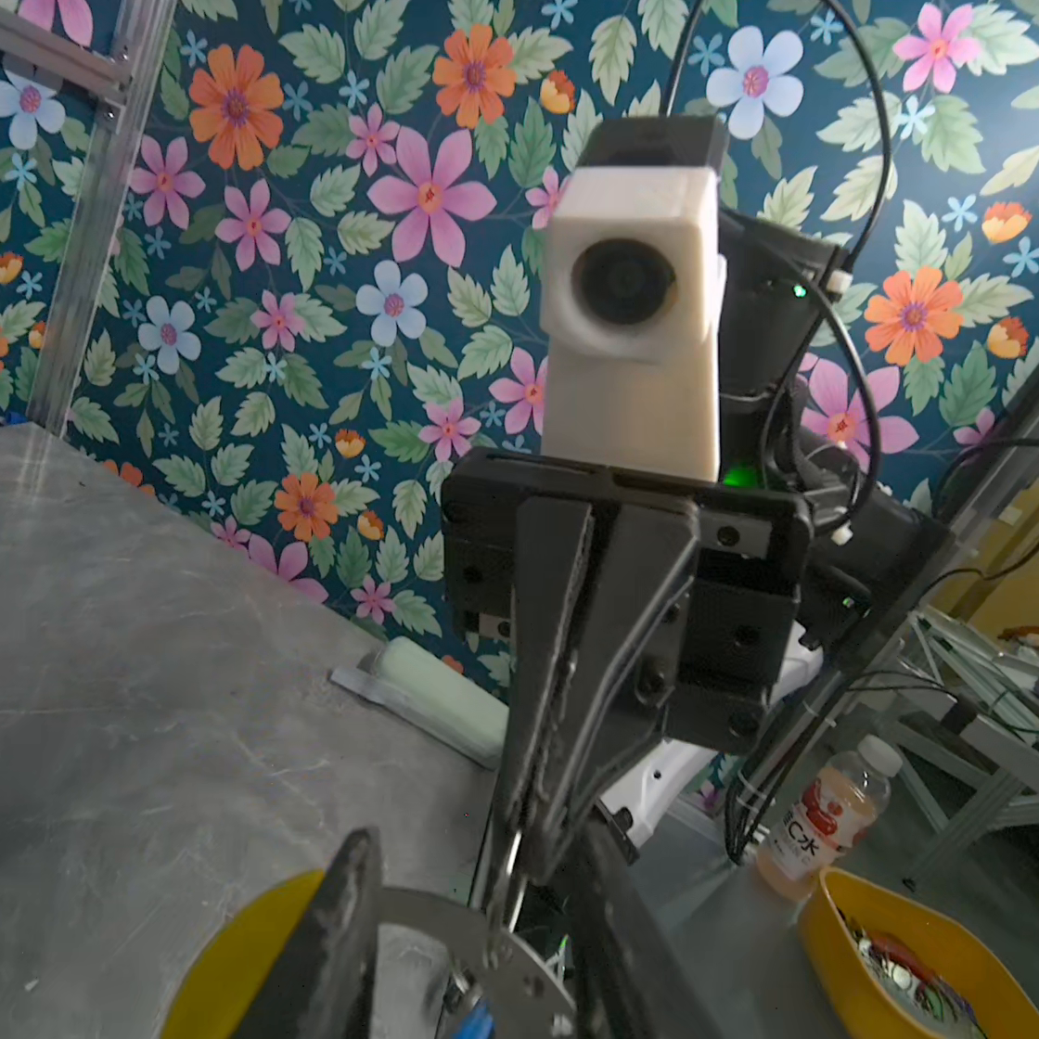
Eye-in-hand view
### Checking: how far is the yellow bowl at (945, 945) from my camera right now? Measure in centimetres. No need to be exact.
Approximately 70 cm.

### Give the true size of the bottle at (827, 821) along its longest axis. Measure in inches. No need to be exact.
8 in, roughly.

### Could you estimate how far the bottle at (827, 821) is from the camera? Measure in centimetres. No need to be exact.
Close to 68 cm.

